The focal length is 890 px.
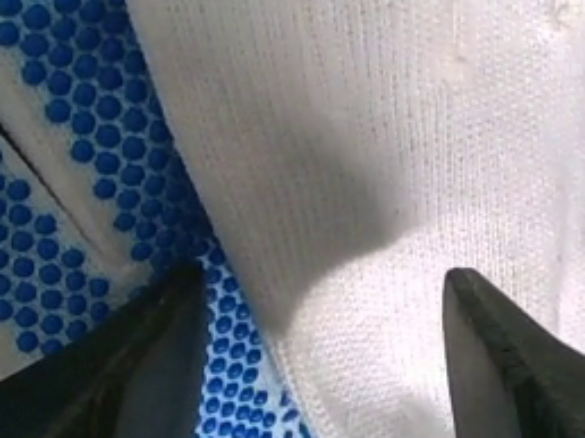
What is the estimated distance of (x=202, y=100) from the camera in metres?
0.126

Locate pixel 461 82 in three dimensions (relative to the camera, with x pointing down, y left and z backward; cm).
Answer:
(-2.3, -2.9, -15.1)

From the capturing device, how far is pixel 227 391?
0.159 metres

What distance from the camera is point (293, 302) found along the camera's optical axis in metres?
0.144

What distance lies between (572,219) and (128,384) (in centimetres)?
11.6

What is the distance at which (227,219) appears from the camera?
0.134m

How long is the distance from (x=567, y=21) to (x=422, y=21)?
3.4 centimetres

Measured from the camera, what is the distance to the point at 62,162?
0.412 feet

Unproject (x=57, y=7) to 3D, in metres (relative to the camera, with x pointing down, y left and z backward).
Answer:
(-0.028, 0.031, -0.117)

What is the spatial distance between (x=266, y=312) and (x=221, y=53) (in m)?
0.043

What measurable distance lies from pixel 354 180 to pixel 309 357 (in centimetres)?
3.0

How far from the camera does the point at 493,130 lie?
0.518ft

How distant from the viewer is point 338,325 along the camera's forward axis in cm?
15.1

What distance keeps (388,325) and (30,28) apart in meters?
0.080

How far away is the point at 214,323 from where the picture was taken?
0.495 ft

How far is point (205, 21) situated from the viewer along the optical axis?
121mm

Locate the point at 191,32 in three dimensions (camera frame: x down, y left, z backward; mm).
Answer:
(-25, 14, -121)
